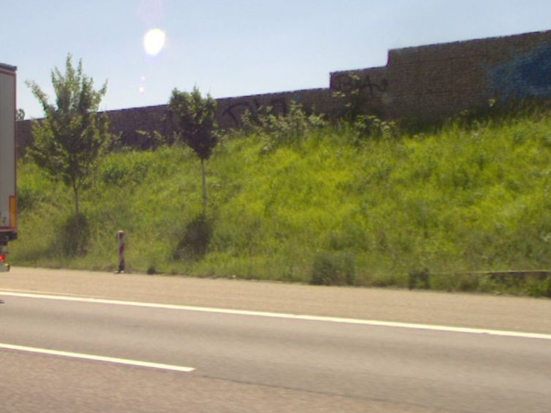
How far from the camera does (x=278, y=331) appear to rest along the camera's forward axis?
363 inches

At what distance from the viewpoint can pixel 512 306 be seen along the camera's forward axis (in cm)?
1283

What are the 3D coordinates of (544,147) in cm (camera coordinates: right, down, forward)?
(701, -153, 2126)

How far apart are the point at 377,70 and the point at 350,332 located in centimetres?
1727

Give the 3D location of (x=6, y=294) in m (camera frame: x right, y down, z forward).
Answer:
(-4.85, 1.55, 12.33)

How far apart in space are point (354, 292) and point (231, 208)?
853cm

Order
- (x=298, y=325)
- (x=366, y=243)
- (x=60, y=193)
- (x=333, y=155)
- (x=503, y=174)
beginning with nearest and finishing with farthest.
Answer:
(x=298, y=325) < (x=366, y=243) < (x=503, y=174) < (x=333, y=155) < (x=60, y=193)

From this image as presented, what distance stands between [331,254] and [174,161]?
1169cm

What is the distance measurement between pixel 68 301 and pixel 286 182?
11985 millimetres

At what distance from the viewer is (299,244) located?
19.9 meters

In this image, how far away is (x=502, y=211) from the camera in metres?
19.0

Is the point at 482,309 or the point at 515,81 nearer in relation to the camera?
the point at 482,309

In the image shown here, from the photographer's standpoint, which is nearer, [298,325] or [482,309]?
[298,325]

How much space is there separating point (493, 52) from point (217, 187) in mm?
9334

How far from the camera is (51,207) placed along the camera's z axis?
26.9 m

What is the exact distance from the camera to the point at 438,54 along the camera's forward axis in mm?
24758

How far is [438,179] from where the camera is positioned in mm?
20837

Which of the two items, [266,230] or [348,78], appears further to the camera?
[348,78]

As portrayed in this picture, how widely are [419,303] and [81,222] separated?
1468 centimetres

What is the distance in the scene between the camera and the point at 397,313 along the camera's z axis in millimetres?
11446

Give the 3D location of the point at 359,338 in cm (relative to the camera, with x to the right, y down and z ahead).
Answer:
(95, 152, 897)

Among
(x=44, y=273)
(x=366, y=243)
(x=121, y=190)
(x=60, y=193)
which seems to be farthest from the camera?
(x=60, y=193)

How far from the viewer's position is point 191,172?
82.9 feet
